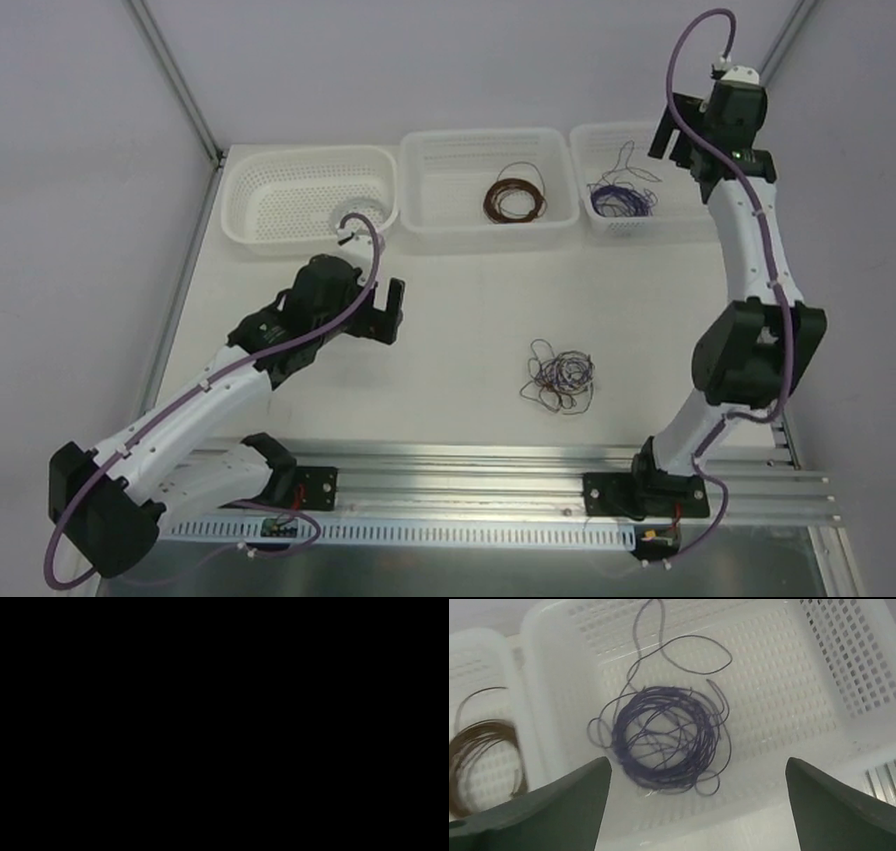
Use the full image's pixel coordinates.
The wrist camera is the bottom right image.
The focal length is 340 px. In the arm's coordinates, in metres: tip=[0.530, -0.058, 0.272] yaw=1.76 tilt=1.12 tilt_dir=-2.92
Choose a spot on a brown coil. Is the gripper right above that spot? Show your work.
Brown coil: at (478, 757)
Spot straight below the gripper: (713, 789)
Offset right in the picture ≈ -0.312 m
Offset up in the picture ≈ 0.039 m
Picture right, in the arm's axes = (cos(yaw), sin(yaw)) = (cos(1.76), sin(1.76)) = (-0.188, 0.982)
Picture up, in the arm's axes = (-sin(yaw), cos(yaw)) = (-0.982, -0.188)
Move = offset right × picture right + offset up × picture up = -0.312 × (-0.188, 0.982) + 0.039 × (-0.982, -0.188) = (0.020, -0.314) m
Target = tip + move = (0.530, -0.058) + (0.020, -0.314) = (0.550, -0.372) m
Distance to move = √(0.020² + (-0.314)²) = 0.315 m
Lined up (within 0.02 m)? 0.315 ≥ 0.02, so no
